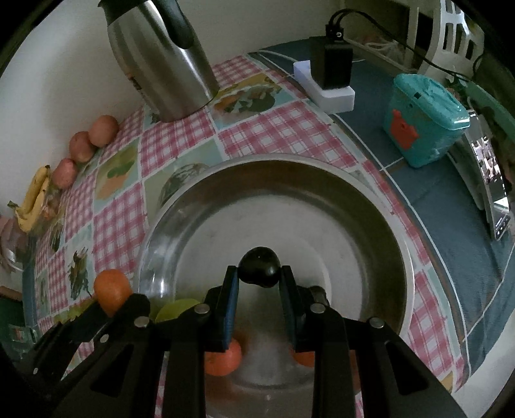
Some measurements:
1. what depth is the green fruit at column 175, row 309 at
0.138 m.
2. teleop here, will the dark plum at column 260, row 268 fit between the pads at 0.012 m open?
No.
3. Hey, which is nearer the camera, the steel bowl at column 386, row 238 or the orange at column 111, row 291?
The orange.
